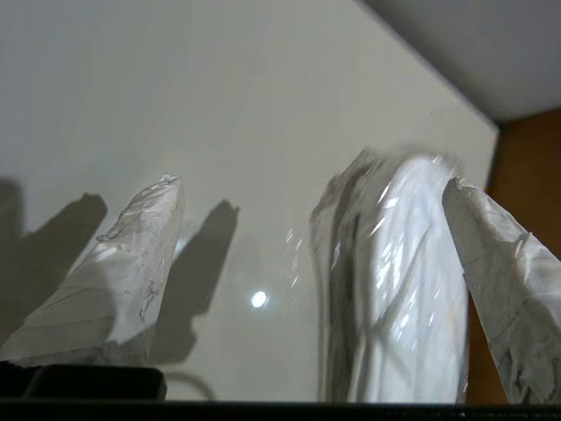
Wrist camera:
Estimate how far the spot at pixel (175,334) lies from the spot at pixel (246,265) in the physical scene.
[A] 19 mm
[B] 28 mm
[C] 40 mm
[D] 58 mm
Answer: [D] 58 mm
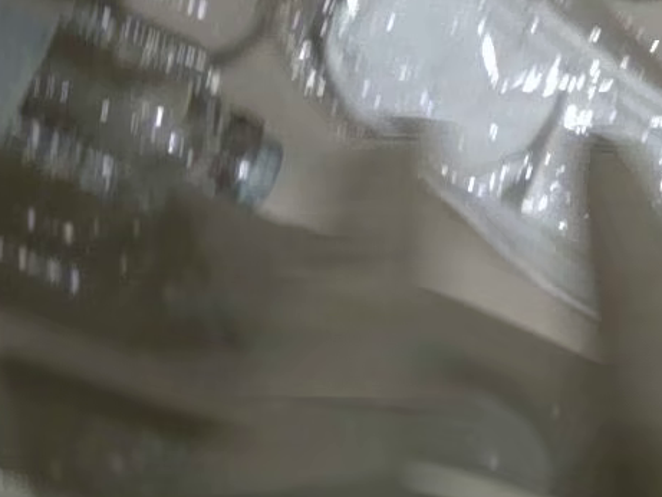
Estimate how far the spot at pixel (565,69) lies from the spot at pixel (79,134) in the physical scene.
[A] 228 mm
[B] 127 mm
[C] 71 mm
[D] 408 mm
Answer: [A] 228 mm
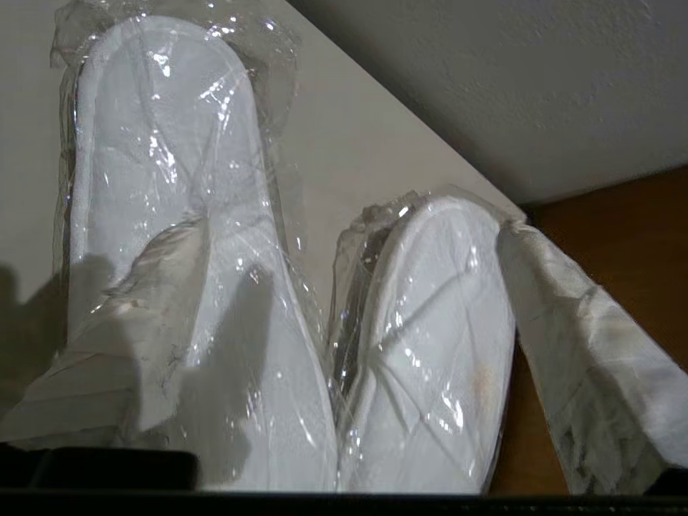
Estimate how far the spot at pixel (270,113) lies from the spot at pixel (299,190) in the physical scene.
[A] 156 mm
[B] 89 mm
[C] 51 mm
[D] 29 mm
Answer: [C] 51 mm
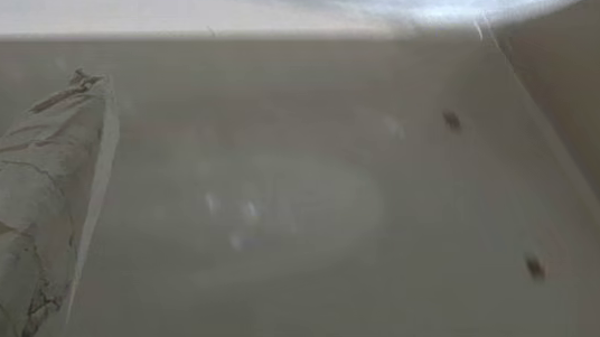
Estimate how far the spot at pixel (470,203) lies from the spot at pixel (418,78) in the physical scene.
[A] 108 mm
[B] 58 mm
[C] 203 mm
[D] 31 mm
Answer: [B] 58 mm
